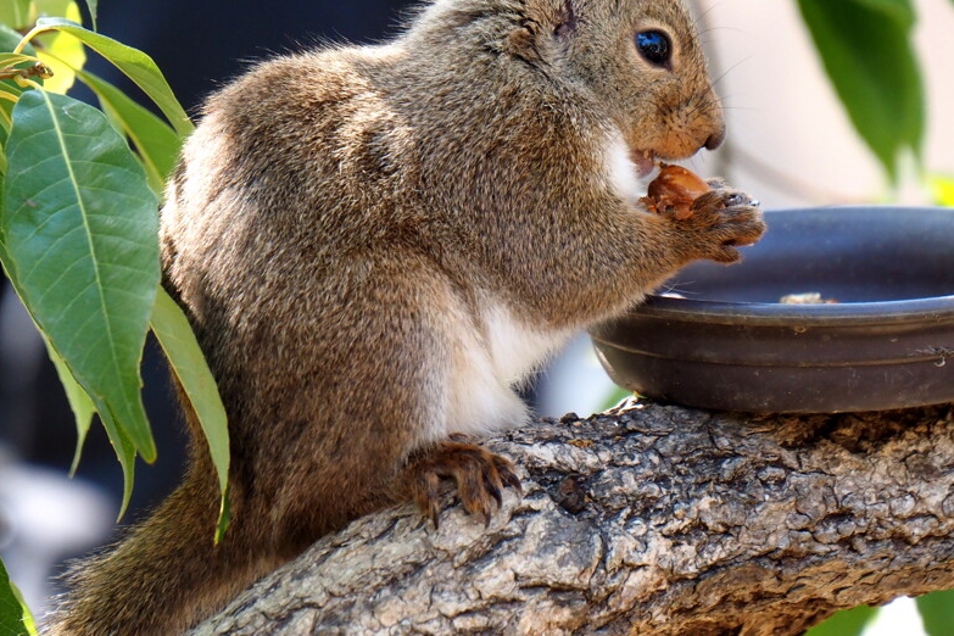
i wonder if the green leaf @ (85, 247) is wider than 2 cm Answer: Yes
